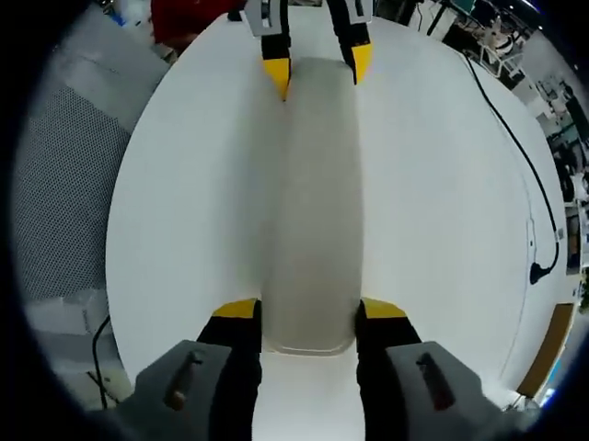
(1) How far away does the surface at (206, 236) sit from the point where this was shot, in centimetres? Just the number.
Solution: 13.6
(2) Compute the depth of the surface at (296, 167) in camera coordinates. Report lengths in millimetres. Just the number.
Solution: 101
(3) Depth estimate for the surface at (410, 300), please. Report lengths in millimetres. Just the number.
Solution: 129
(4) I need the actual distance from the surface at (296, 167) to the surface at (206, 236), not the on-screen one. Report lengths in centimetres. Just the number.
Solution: 9.0
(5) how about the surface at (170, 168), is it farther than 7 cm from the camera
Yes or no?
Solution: Yes
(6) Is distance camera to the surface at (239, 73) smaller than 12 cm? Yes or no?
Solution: No
